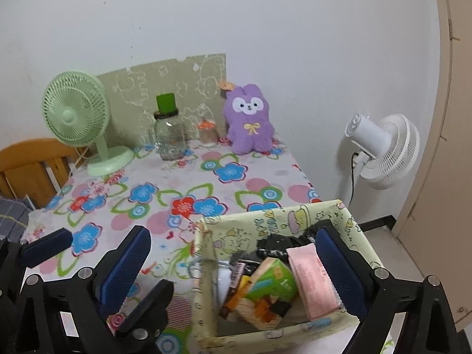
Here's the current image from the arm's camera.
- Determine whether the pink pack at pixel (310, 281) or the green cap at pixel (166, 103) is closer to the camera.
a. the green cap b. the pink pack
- b. the pink pack
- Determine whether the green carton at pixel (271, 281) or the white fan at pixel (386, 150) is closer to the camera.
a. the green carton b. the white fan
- a. the green carton
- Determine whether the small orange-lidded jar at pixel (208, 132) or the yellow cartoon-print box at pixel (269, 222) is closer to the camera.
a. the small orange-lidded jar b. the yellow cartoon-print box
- b. the yellow cartoon-print box
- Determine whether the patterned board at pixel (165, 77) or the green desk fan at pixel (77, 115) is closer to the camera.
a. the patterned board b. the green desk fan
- b. the green desk fan
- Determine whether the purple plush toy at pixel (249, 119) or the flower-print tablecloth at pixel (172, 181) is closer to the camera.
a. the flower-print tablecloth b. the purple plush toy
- a. the flower-print tablecloth
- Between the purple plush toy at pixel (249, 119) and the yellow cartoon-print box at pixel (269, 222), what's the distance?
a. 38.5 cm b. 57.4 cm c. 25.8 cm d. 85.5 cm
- a. 38.5 cm
